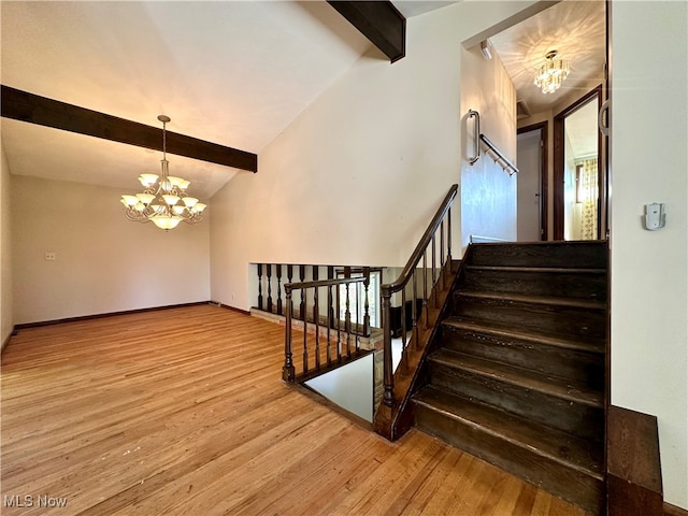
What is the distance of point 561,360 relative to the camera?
168 cm

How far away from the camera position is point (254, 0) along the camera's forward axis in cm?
249

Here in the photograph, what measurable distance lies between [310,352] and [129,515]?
2203 mm

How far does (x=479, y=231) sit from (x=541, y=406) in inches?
70.7

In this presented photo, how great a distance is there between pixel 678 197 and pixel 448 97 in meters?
1.97

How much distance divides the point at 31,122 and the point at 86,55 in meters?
1.09

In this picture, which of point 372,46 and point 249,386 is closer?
point 249,386

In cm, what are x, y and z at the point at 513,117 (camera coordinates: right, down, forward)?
(249, -206, 408)

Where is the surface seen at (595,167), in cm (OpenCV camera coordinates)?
(490, -177, 541)

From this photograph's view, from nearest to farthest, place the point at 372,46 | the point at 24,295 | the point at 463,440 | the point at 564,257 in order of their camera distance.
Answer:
1. the point at 463,440
2. the point at 564,257
3. the point at 372,46
4. the point at 24,295

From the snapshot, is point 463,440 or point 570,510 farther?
point 463,440

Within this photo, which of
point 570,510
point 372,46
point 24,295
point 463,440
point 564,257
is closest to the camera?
point 570,510

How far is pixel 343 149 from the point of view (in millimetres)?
3514

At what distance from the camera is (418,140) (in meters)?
2.84

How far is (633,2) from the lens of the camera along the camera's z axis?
1.29 m

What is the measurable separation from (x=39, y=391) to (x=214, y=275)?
166 inches

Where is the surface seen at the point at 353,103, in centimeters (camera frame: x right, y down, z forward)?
(11, -189, 341)

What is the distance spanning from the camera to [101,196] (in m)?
5.18

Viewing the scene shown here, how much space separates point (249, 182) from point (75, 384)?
3.77 meters

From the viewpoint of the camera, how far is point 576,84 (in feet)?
12.9

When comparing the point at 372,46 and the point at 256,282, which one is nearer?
the point at 372,46

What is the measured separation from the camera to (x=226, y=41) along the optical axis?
110 inches

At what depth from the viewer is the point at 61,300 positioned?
4.79m
